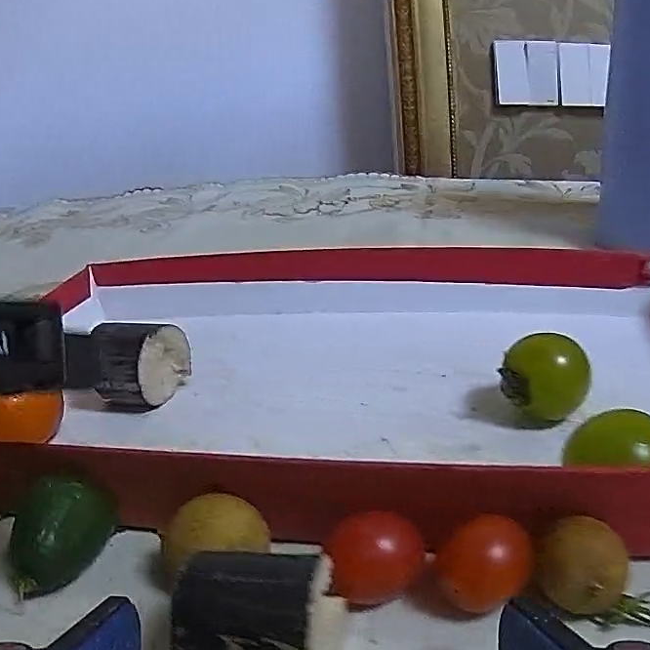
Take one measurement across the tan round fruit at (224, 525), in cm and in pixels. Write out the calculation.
Real size: about 2.9 cm
Edge pixels: (161, 547), (260, 514)
Apparent size = sqrt((260 - 161)^2 + (547 - 514)^2) = 104 px
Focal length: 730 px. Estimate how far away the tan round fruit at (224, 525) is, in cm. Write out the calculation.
Distance = focal length * real size / apparent size = 730 * 2.9 / 104 = 20.4 cm
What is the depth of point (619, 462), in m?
0.199
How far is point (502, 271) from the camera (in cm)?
34.9
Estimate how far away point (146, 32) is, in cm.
90.9
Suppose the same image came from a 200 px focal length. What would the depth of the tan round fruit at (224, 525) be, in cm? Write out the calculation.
Distance = focal length * real size / apparent size = 200 * 2.9 / 104 = 5.6 cm
